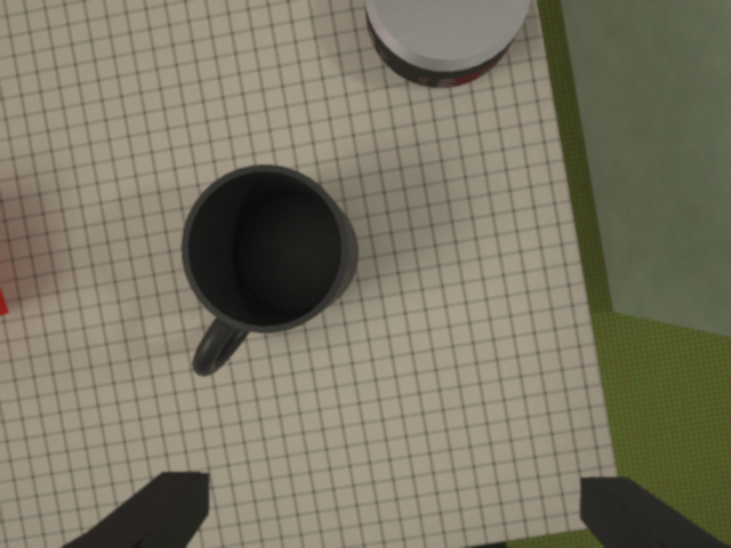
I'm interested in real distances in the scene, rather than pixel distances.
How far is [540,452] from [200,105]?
0.918ft

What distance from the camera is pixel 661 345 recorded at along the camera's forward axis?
3.537 feet

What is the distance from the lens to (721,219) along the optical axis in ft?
2.264

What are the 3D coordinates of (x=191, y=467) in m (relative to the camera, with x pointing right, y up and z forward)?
(-0.102, -0.114, 0.306)

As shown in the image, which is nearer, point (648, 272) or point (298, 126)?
point (298, 126)

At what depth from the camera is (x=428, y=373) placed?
0.299 metres

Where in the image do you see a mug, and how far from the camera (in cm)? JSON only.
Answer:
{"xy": [264, 256], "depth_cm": 29.8}

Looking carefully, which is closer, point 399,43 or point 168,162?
point 399,43

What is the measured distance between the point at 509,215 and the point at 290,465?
0.192 meters

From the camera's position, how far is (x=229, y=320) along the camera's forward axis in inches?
8.73

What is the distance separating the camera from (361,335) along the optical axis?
300 millimetres

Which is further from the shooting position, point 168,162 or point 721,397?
point 721,397

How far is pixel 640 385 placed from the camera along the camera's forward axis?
1081 millimetres

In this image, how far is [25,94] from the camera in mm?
305

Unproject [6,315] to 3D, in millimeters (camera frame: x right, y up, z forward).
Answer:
(-213, -25, 308)

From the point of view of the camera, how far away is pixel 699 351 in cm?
107.5

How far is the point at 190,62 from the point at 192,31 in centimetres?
1.8

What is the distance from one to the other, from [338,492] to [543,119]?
0.801 ft
